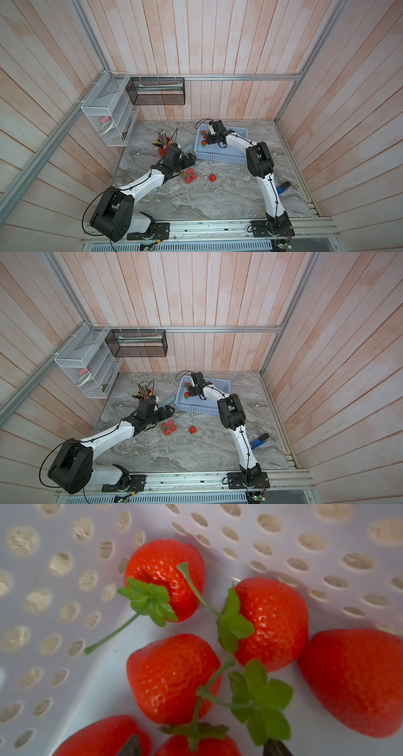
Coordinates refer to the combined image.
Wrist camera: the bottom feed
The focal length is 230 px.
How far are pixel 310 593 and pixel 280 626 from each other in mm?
22

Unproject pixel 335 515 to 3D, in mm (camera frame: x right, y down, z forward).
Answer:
(36, -29, 60)

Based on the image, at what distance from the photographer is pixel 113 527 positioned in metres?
0.095

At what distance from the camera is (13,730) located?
9.7cm

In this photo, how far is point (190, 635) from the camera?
0.098 m

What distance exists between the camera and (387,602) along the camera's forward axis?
0.078 metres

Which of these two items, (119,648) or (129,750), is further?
(119,648)

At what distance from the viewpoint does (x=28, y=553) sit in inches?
2.82

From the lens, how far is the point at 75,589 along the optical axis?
9.3 centimetres

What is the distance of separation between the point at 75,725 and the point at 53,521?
0.096 meters

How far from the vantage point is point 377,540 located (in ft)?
0.196

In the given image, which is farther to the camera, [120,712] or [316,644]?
[120,712]

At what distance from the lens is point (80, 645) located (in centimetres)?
10.9

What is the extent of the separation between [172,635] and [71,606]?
0.049m

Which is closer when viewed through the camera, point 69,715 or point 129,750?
point 129,750

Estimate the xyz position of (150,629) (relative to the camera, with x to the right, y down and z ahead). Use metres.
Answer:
(-0.028, -0.001, 0.125)

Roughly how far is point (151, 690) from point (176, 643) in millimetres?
20
